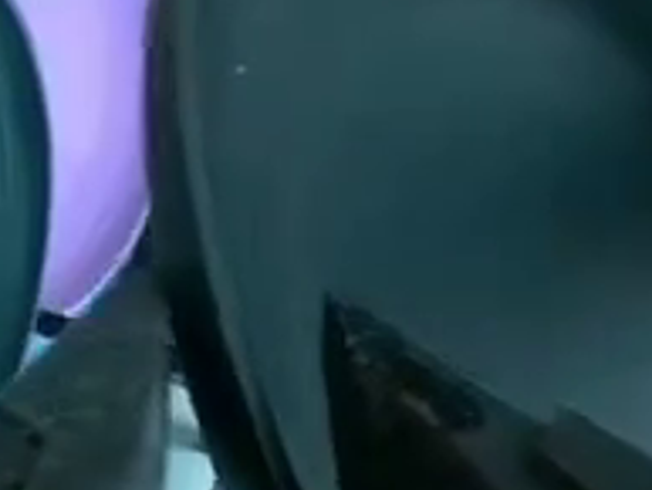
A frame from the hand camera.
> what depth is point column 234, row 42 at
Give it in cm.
From where the picture was taken, point column 234, row 42 is about 13.9 centimetres away.
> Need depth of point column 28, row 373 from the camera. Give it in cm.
The camera sees point column 28, row 373 at a depth of 8.1 centimetres.
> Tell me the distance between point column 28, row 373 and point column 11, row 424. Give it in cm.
Taking depth into account, point column 28, row 373 and point column 11, row 424 are 0.9 centimetres apart.
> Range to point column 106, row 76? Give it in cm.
From the viewpoint of this photo, point column 106, row 76 is 49.4 centimetres away.
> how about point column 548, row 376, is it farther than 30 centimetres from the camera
No
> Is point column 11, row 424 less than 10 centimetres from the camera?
Yes
